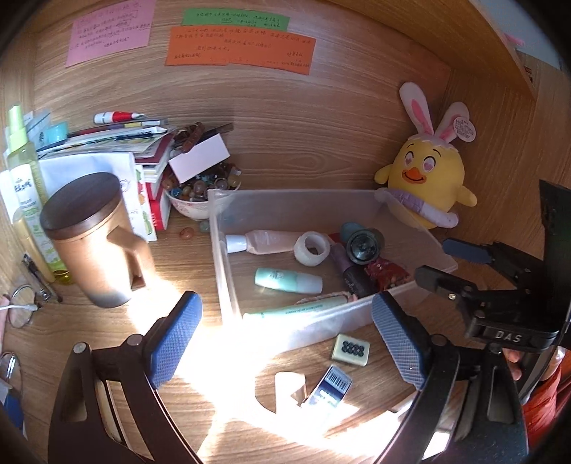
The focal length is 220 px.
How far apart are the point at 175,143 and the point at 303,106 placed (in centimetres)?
19.8

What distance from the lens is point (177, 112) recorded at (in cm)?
26.0

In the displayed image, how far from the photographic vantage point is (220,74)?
9.58 inches

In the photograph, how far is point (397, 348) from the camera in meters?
0.08

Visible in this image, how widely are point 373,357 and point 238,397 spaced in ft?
0.45

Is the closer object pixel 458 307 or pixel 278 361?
pixel 458 307

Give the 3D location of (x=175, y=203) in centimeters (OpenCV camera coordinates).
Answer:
(-14.0, -3.6, 25.7)

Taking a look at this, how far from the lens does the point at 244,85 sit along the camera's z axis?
265 millimetres

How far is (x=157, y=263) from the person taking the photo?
233mm

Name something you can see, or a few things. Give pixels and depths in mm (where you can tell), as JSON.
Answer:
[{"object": "tile", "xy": [350, 349], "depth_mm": 179}, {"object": "clear box", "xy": [438, 264]}]

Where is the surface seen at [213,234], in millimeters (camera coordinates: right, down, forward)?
(-59, 2, 177)

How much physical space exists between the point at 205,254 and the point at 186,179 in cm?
9.6

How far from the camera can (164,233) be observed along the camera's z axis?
0.27 meters

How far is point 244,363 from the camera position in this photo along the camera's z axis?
0.554ft

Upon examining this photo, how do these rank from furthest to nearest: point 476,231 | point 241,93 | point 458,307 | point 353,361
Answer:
point 476,231 > point 241,93 > point 353,361 > point 458,307

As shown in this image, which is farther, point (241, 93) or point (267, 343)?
point (241, 93)

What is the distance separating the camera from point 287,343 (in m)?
0.17

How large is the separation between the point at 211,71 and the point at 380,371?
0.41m
